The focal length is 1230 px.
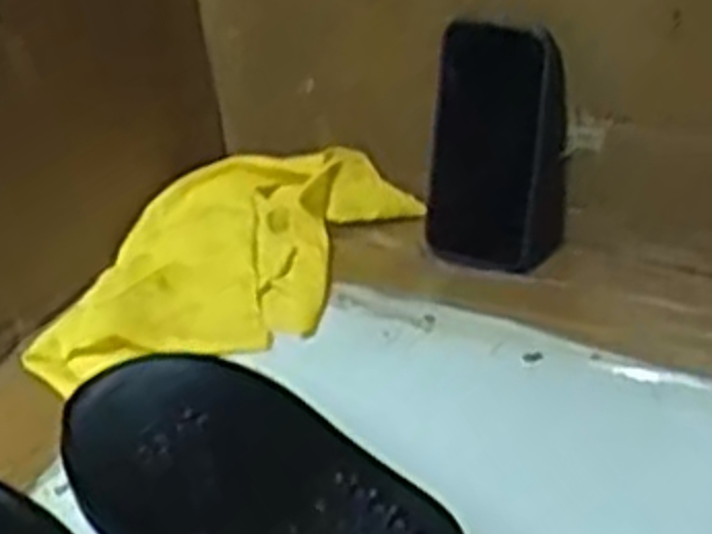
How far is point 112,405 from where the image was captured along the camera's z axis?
0.724 metres

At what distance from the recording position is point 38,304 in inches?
34.93

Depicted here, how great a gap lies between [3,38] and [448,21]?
307 mm

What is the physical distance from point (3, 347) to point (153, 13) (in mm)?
290

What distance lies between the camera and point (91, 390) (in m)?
0.731

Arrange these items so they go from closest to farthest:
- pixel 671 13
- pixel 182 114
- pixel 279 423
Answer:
pixel 279 423
pixel 671 13
pixel 182 114

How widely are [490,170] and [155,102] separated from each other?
0.277 meters

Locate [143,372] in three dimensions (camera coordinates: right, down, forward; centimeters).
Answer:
(-12.7, 6.3, 74.1)

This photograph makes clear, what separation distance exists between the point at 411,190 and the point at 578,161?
0.130 meters

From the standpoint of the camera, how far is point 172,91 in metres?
0.997

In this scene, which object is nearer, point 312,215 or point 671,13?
point 671,13

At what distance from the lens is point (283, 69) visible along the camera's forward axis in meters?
0.985

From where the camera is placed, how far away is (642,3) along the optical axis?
838 millimetres

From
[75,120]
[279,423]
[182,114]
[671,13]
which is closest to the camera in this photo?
[279,423]

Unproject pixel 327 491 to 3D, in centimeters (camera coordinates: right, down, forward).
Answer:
(-1.4, 11.2, 61.4)

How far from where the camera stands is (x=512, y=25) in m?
0.850

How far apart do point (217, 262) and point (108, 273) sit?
86 mm

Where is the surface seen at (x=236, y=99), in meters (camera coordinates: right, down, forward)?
(-0.099, -0.138, 1.027)

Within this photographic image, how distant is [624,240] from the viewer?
85.2 centimetres

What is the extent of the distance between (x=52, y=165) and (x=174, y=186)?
0.119m

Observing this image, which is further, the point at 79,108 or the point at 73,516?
the point at 79,108

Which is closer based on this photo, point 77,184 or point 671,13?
point 671,13

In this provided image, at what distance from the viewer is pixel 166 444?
69.5 centimetres
